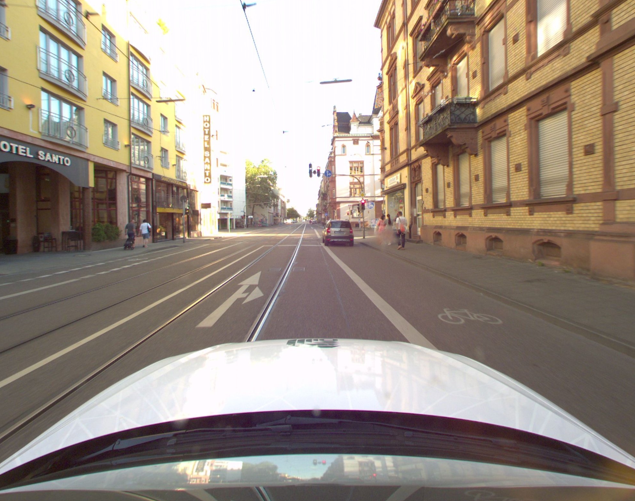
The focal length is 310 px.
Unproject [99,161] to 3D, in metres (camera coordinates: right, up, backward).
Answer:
(-12.92, 5.17, -17.66)

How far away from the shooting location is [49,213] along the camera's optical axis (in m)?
17.1

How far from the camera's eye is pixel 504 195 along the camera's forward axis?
33.0 feet

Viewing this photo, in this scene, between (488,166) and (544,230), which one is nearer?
(544,230)

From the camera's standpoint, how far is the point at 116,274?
28.7 ft

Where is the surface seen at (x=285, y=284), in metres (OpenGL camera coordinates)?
(-0.74, -0.74, -7.28)

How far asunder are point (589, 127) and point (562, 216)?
6.70 feet

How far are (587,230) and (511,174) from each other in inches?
118

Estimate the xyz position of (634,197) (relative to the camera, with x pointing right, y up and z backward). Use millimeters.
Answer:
(5826, 976, -5861)

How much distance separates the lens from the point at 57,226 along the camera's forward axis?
1722cm

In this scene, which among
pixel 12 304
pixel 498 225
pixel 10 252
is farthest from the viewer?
pixel 10 252

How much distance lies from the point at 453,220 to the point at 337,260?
5448 millimetres

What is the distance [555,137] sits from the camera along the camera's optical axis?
26.0 feet

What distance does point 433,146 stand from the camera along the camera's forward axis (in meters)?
13.3

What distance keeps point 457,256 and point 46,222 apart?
2232cm

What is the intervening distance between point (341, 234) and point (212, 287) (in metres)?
12.6

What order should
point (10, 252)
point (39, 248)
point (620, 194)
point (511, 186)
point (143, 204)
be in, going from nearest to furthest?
point (620, 194)
point (511, 186)
point (10, 252)
point (39, 248)
point (143, 204)

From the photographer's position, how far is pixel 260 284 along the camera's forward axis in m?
7.24

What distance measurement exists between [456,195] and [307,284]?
8904mm

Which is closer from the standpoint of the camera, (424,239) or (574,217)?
(574,217)

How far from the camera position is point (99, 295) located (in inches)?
241

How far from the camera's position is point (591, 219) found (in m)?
6.94

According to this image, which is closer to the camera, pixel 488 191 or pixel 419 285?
pixel 419 285
